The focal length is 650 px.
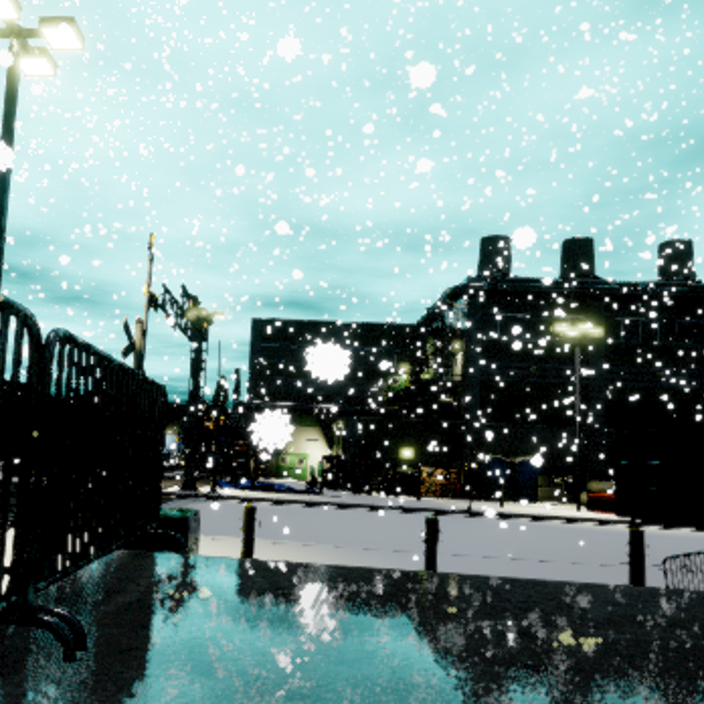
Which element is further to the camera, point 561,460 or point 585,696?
point 561,460

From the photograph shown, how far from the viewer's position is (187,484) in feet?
103

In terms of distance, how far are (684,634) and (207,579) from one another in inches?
78.1

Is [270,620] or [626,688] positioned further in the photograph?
[270,620]

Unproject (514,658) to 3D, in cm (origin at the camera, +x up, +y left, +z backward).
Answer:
(-100, -51, -215)

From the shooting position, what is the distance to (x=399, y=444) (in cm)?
4480

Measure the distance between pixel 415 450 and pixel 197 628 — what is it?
43327 millimetres

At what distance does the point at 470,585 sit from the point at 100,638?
207cm

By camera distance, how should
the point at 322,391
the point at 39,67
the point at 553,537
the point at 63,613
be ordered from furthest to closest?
the point at 322,391, the point at 553,537, the point at 39,67, the point at 63,613

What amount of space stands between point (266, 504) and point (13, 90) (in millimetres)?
21861

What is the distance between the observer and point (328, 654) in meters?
1.98

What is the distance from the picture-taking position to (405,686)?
1.76 meters

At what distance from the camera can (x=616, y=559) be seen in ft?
62.2

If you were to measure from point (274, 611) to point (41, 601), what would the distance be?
2.96 ft

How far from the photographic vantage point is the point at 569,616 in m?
2.88

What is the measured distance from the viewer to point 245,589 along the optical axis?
2810mm

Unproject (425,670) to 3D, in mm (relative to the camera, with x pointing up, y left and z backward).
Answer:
(-954, -208, -1925)

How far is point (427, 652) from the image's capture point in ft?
6.95

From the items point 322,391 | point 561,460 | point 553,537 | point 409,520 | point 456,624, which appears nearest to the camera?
point 456,624

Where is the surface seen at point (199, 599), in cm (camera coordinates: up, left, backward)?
(-103, 63, -253)

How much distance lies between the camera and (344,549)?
582 inches

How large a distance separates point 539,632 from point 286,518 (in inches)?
863

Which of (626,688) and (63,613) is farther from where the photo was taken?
(626,688)
